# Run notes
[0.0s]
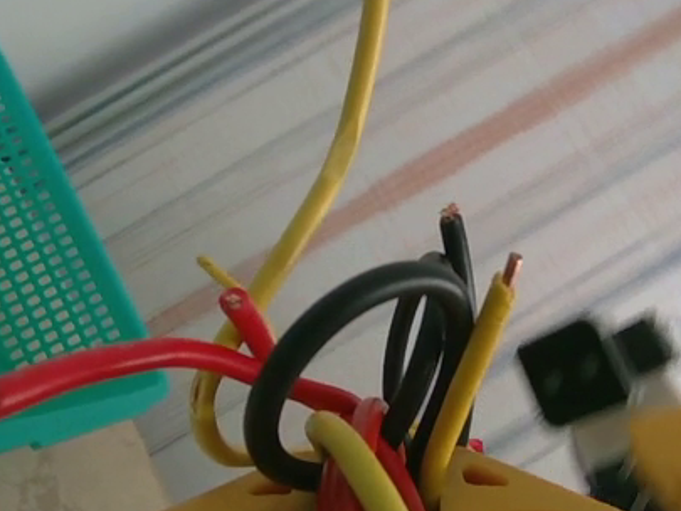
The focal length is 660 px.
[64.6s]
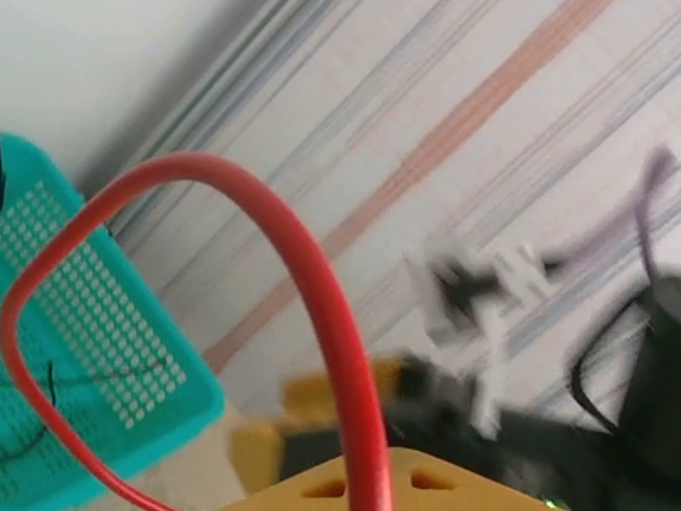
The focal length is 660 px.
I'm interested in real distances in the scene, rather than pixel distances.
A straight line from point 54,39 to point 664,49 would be 637 millimeters long.
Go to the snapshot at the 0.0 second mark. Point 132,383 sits 494 millimeters from the camera.
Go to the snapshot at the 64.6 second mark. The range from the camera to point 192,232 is 885 millimeters.
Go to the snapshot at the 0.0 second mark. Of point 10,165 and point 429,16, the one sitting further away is point 429,16.
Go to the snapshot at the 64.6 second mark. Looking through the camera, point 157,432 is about 611 millimeters away.
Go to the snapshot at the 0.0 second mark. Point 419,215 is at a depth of 743 millimeters.
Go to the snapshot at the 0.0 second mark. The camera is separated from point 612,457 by 250 millimeters.
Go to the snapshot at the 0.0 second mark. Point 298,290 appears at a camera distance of 745 millimeters.
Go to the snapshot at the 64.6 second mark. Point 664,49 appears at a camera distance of 658 millimeters.
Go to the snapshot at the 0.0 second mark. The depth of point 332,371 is 730 millimeters.
